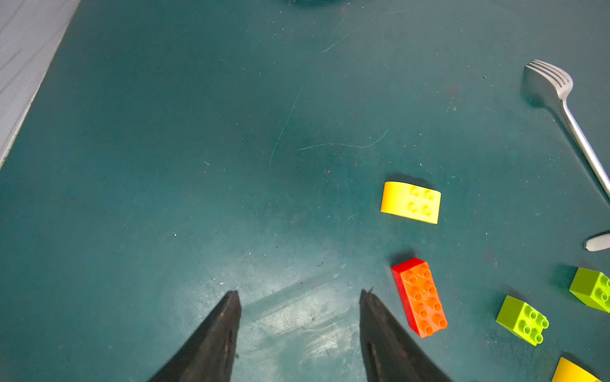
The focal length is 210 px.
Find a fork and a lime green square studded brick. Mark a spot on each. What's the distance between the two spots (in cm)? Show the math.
Fork: pixel (547, 70), depth ≈ 26.8 cm
Lime green square studded brick: pixel (519, 317), depth ≈ 22.8 cm
Offset in the image plane ≈ 27.7 cm
Depth offset = 26.8 - 22.8 = 4.0 cm
Total distance = √(offset in the image plane² + depth offset²) = √(27.7² + 4.0²) = 28.0 cm
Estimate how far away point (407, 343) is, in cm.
6.8
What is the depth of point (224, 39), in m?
0.23
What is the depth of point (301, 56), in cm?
23.8
